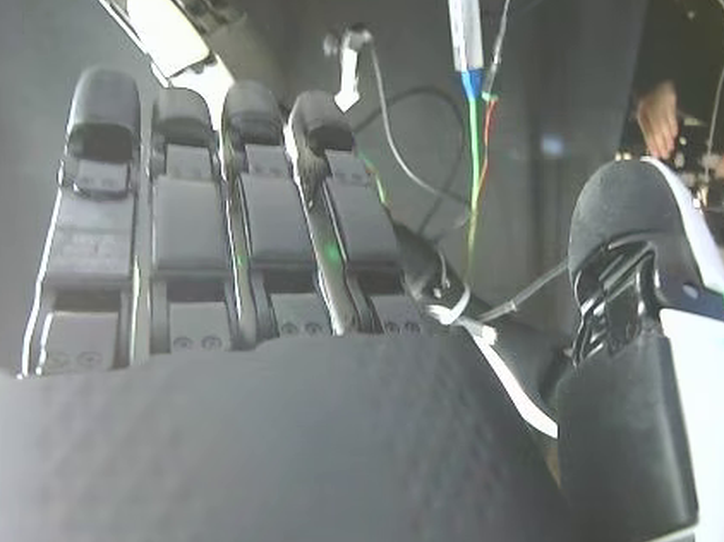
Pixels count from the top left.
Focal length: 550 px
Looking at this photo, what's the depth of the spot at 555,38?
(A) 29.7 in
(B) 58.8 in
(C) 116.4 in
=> (A) 29.7 in
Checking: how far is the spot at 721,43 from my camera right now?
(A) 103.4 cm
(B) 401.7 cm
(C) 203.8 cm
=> (A) 103.4 cm
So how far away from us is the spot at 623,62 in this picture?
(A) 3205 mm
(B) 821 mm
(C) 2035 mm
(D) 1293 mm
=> (B) 821 mm
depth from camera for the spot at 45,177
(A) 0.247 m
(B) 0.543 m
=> (B) 0.543 m
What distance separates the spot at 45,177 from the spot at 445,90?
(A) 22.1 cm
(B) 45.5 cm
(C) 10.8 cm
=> (B) 45.5 cm
